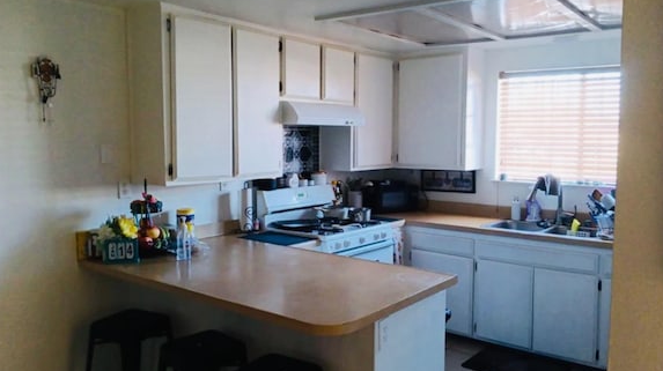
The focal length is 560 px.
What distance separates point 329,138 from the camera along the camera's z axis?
4.42m

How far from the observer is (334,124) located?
13.1 ft

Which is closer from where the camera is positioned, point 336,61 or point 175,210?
point 175,210

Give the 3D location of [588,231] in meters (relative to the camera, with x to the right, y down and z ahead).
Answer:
(1.80, 0.32, 3.88)

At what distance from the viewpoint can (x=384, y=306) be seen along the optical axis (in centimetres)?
214

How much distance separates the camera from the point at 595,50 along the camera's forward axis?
3.99 metres

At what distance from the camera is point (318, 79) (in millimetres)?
3924

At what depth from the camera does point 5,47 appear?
2.67m

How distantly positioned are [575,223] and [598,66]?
114cm

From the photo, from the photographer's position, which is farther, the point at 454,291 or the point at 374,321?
the point at 454,291

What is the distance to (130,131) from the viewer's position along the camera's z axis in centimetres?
322

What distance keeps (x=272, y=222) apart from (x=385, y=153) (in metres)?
1.24

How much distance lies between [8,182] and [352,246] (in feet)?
6.76

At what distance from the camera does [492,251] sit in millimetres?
3916

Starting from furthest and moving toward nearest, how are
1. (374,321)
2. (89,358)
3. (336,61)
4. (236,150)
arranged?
(336,61)
(236,150)
(89,358)
(374,321)

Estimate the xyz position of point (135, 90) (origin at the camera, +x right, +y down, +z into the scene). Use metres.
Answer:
(-1.11, -0.54, 3.18)

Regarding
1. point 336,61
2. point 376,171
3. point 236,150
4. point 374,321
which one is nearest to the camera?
point 374,321

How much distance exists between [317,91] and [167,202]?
1.29m

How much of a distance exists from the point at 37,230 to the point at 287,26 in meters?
1.84

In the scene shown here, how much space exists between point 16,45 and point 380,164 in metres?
2.73

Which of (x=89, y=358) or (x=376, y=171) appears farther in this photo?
(x=376, y=171)

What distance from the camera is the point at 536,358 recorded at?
385cm

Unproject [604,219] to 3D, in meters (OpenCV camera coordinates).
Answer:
(1.78, 0.22, 3.61)
